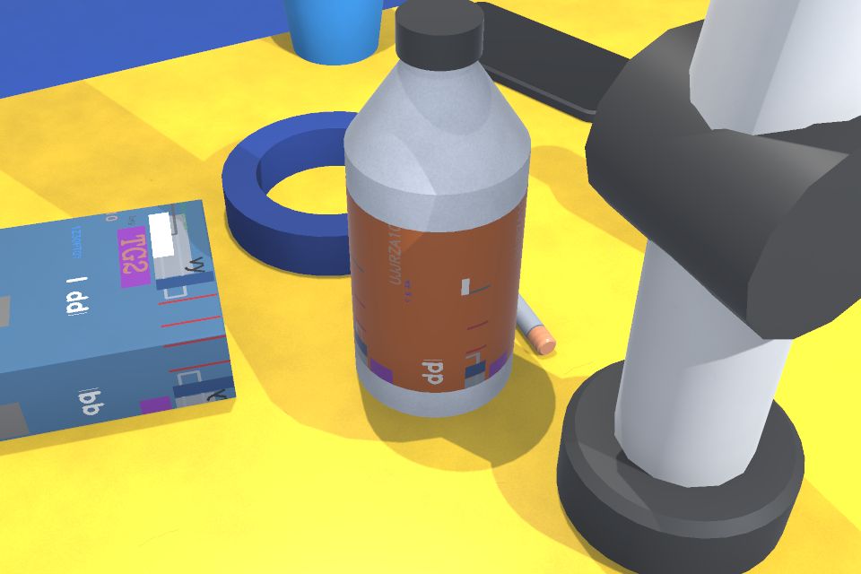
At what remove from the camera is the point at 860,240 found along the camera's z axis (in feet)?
0.931

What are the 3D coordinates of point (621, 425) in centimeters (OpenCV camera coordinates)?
(6.8, 4.9, 36.7)

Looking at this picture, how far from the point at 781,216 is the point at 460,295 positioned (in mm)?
150

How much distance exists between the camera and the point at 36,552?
0.376m

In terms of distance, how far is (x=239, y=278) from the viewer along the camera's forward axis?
0.493m

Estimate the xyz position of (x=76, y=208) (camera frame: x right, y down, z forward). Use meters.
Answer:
(-0.183, -0.040, 0.533)

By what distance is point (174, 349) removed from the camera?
16.06 inches

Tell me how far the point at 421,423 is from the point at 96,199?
229mm

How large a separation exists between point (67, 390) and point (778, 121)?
284 millimetres

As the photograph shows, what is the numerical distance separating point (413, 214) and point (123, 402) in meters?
0.150

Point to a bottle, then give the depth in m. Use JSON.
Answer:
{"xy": [436, 219], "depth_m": 0.360}

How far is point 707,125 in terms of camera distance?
278mm

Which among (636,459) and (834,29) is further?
(636,459)

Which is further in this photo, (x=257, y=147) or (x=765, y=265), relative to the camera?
(x=257, y=147)

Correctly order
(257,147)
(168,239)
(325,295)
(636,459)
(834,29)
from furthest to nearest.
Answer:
(257,147), (325,295), (168,239), (636,459), (834,29)

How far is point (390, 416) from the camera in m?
0.428

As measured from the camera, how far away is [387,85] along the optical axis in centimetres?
36.0

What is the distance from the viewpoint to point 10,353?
15.72 inches
